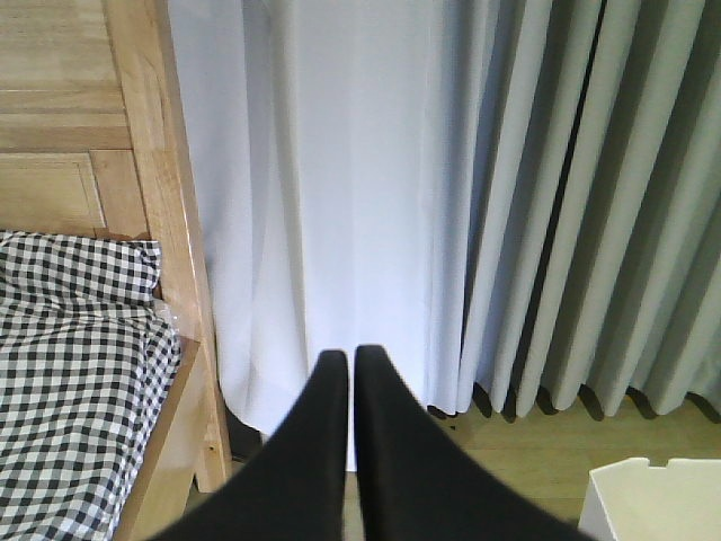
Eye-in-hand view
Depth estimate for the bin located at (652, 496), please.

27.7 inches

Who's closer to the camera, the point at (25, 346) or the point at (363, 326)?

The point at (25, 346)

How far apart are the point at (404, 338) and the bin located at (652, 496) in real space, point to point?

18.3 inches

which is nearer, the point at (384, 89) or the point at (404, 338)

The point at (384, 89)

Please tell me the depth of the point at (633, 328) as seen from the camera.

47.9 inches

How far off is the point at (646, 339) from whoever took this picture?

48.5 inches

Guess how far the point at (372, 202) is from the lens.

37.7 inches

